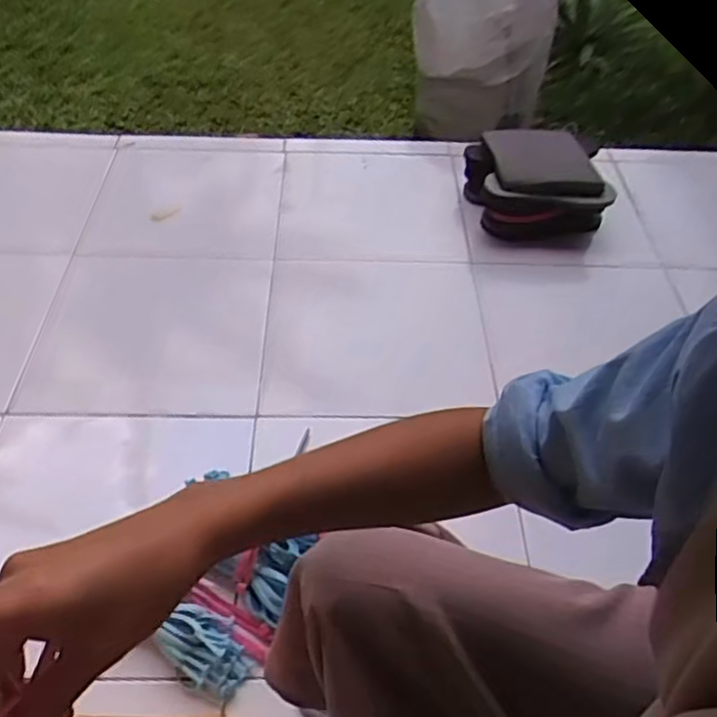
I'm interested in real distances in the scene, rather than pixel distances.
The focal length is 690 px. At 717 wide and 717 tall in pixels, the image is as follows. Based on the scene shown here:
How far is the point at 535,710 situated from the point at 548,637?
5.2 cm

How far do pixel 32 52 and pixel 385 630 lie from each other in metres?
2.36

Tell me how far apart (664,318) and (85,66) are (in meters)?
1.88

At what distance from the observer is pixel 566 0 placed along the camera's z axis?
1812 mm

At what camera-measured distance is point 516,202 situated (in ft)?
4.28

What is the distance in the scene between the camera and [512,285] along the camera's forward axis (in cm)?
137.5

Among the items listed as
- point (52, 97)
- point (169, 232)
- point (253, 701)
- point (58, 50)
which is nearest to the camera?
point (253, 701)

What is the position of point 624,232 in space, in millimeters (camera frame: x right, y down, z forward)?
(511, -242, 1325)

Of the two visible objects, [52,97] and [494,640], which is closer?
[494,640]

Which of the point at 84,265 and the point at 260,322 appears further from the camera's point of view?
the point at 260,322

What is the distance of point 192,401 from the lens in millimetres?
1861

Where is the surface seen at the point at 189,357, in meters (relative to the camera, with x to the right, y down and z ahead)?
(-0.427, -0.001, 1.745)

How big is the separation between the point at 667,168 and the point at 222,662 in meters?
1.46

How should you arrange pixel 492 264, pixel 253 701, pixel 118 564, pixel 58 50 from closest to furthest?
1. pixel 118 564
2. pixel 253 701
3. pixel 492 264
4. pixel 58 50

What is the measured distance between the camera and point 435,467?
38.8 centimetres

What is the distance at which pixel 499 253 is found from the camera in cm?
134.4

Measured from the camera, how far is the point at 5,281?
1.35 m

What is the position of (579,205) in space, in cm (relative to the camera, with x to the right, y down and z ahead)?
(41.7, -28.9, 130.3)

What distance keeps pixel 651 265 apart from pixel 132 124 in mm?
1508

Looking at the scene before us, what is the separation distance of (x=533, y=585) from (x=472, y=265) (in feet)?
2.95

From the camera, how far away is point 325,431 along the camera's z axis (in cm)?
104.3

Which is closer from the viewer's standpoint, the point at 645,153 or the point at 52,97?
the point at 645,153

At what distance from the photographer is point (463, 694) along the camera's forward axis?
491 mm
